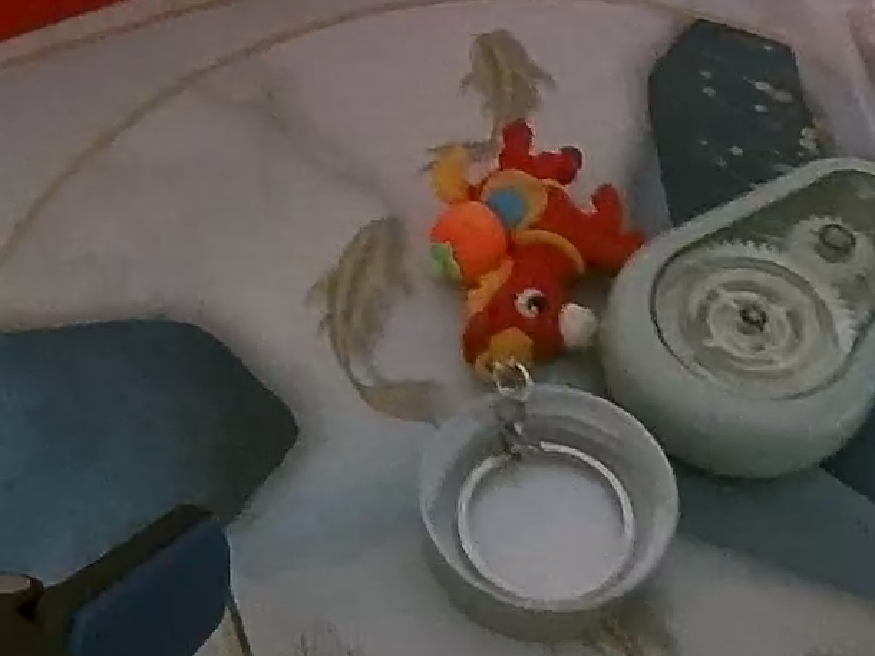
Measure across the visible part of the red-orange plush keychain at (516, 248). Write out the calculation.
True span ≈ 3.9 cm
Edges: (439, 278), (624, 207)
Span in the image = sqrt((624 - 439)^2 + (278 - 207)^2) = 198 px
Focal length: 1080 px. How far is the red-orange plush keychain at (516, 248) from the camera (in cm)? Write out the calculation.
Distance from the camera = focal length * true span / span in the image = 1080 * 3.9 / 198 = 21.3 cm
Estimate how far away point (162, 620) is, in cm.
11.1
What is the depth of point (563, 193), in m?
0.209
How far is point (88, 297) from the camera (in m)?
0.197
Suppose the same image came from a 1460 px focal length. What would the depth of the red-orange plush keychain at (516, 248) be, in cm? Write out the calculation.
Distance from the camera = focal length * true span / span in the image = 1460 * 3.9 / 198 = 28.8 cm
